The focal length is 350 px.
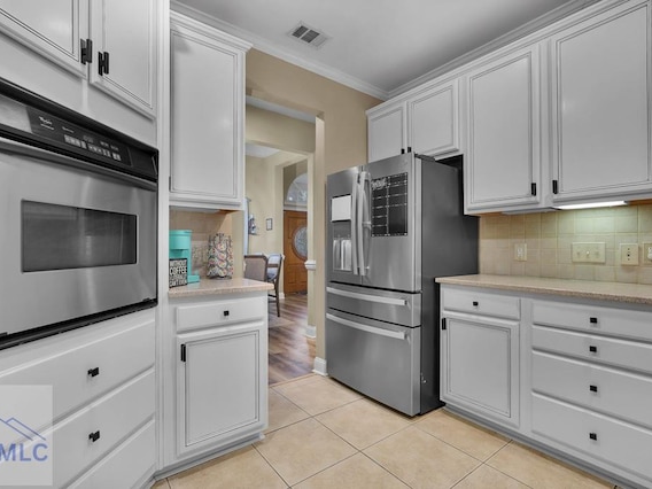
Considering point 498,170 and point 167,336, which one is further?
point 498,170

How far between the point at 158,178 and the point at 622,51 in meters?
2.47

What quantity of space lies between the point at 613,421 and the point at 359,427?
1.30m

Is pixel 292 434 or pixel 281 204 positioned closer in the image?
pixel 292 434

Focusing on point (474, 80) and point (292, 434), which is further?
point (474, 80)

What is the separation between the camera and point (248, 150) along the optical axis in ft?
21.4

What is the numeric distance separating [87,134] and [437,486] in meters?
2.12

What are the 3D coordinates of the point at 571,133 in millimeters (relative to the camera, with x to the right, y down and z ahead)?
(1415, -642, 2050)

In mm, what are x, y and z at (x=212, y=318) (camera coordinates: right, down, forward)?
(-588, 383, 1780)

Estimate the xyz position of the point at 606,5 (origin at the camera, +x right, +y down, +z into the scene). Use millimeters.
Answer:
(1504, -1286, 1909)

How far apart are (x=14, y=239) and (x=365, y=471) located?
179cm

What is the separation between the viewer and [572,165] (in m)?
2.05

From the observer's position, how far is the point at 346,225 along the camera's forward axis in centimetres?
276

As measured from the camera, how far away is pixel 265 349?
1.99 meters

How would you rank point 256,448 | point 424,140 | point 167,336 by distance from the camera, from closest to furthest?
point 167,336
point 256,448
point 424,140

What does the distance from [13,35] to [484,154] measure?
249 cm

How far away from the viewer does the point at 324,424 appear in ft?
7.37

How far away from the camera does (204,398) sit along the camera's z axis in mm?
1751

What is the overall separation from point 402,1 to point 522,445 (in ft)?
9.19

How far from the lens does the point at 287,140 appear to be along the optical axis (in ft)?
14.8

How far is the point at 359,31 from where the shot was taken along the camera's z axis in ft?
8.41

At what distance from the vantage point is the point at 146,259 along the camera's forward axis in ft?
5.03

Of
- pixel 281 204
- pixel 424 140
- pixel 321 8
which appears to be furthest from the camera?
pixel 281 204
